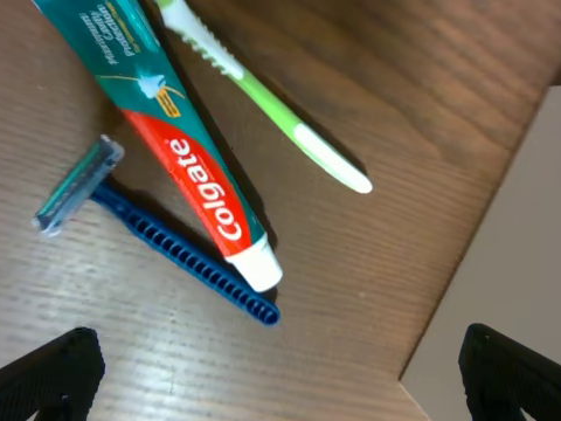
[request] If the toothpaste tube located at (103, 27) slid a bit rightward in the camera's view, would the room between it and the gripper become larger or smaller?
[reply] smaller
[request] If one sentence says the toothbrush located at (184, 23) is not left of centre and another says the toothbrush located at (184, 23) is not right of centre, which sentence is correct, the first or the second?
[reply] the second
